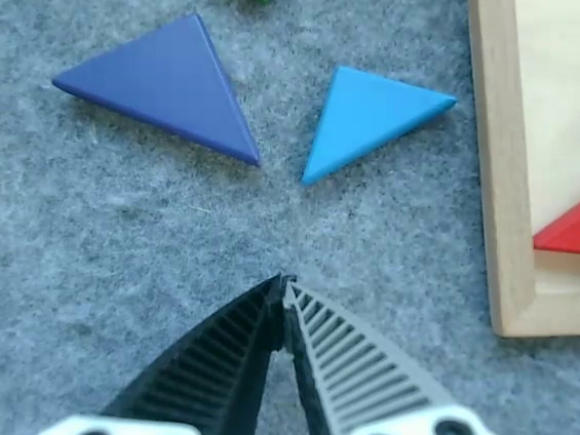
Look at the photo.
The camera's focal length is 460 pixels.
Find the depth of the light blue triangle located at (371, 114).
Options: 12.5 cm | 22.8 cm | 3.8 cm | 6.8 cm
12.5 cm
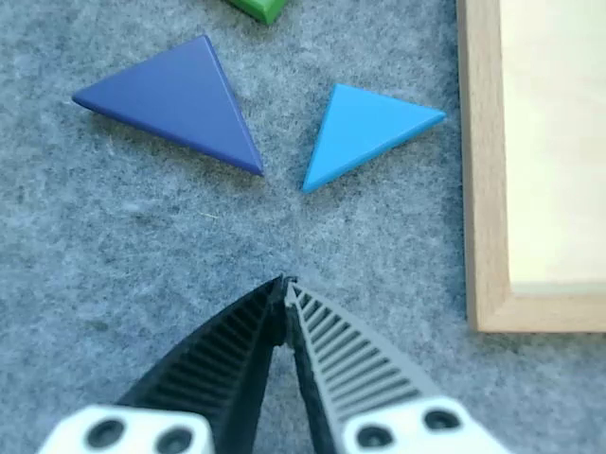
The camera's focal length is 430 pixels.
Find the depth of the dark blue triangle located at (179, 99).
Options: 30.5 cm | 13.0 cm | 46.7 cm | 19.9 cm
13.0 cm
